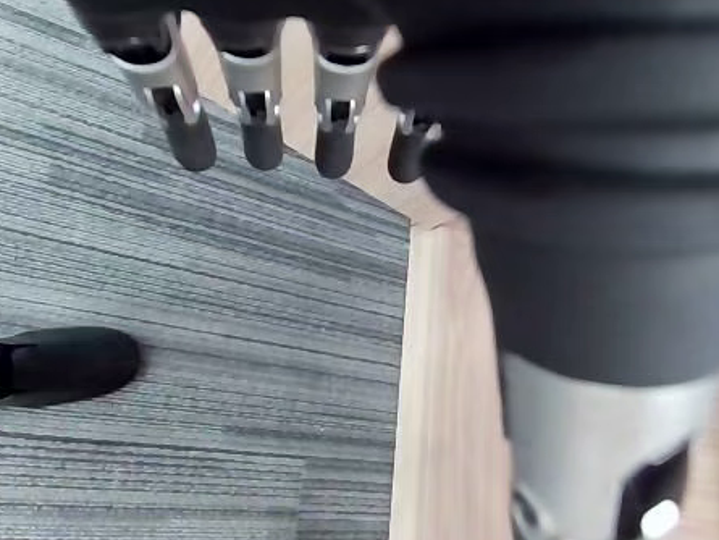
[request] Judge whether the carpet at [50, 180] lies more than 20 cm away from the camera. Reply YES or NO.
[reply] YES.
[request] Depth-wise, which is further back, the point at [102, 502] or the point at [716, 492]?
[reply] The point at [716, 492].
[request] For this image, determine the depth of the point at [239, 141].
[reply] 56.2 cm.
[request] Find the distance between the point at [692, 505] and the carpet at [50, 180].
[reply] 78.8 cm.
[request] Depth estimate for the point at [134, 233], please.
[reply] 48.6 cm.
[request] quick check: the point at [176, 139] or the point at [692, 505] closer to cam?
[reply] The point at [176, 139].
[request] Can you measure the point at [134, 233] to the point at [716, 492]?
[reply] 70.1 cm.
